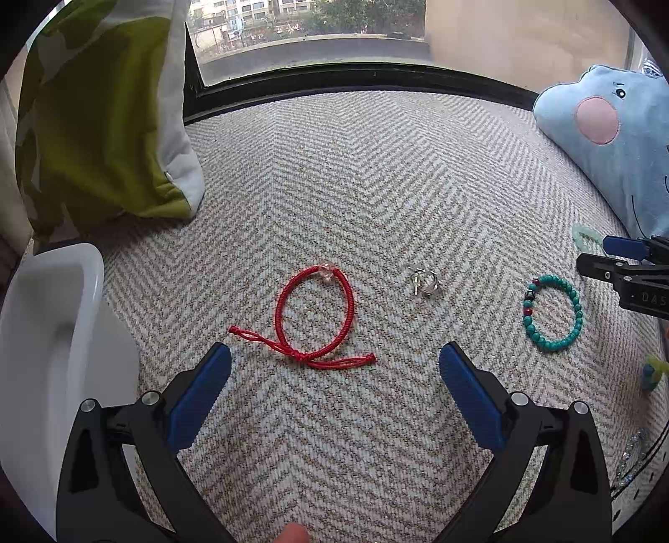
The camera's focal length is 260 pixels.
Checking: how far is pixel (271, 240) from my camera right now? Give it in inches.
About 6.6 inches.
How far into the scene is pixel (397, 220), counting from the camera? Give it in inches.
About 6.8 inches.
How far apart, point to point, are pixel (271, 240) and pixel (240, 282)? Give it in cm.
About 3.5 centimeters.
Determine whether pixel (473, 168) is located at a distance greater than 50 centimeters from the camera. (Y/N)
N.
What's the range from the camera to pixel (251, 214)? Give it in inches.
About 7.2 inches.
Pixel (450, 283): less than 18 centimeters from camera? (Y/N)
Y.
